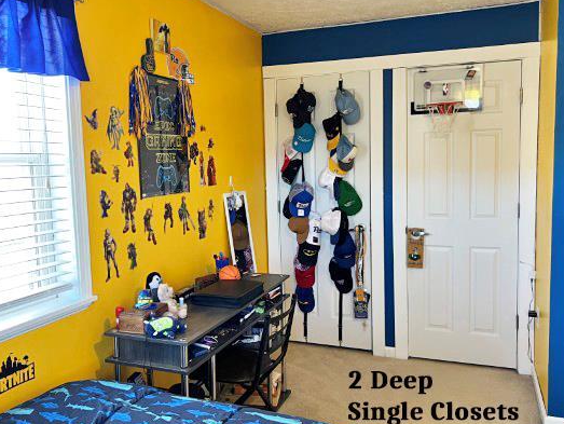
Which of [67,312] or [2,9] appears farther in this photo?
[67,312]

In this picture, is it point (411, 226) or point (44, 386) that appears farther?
point (411, 226)

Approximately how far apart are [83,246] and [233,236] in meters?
1.52

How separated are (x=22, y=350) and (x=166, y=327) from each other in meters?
0.56

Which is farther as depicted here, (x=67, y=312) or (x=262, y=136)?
(x=262, y=136)

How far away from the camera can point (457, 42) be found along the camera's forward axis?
3759mm

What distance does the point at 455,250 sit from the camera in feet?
12.8

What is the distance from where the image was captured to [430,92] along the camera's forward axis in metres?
3.84

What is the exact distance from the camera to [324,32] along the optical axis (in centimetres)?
408

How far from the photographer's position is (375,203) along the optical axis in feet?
13.2

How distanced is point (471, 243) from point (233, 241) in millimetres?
1714

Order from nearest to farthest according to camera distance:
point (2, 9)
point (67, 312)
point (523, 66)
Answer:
point (2, 9) → point (67, 312) → point (523, 66)

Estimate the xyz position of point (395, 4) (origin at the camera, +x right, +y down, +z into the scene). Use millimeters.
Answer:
(752, -1377, 3532)

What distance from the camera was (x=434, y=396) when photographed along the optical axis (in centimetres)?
342

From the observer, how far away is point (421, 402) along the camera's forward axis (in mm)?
3326

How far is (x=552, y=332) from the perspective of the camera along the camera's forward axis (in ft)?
9.60

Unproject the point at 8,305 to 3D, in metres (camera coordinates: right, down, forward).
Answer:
(-1.04, 0.36, 1.98)

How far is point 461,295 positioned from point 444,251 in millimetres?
338

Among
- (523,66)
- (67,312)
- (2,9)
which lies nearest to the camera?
(2,9)

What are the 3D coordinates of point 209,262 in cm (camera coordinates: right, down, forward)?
(-47, 33, 343)

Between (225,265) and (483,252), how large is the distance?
1.87 meters

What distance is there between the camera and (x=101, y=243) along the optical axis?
243 cm

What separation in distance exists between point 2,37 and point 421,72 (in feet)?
9.39
